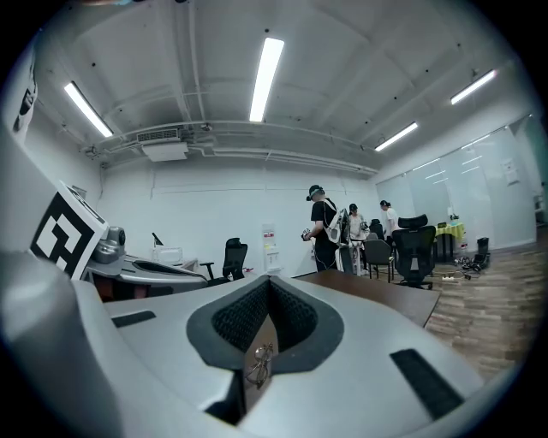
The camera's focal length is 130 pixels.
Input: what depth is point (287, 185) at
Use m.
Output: 3.05 metres
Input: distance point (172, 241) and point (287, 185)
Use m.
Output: 2.80 metres
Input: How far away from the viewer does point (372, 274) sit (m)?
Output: 2.11 metres
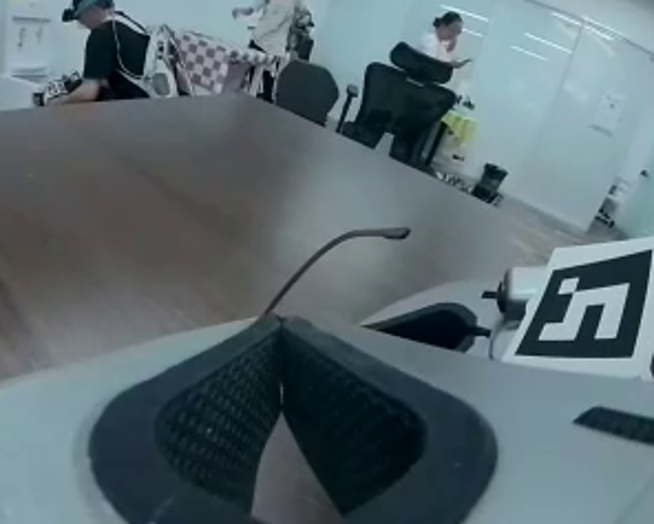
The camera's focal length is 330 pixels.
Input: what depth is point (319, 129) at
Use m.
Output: 0.84 metres
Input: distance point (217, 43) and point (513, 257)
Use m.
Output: 2.19 metres
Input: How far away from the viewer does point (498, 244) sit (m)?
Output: 0.61 metres
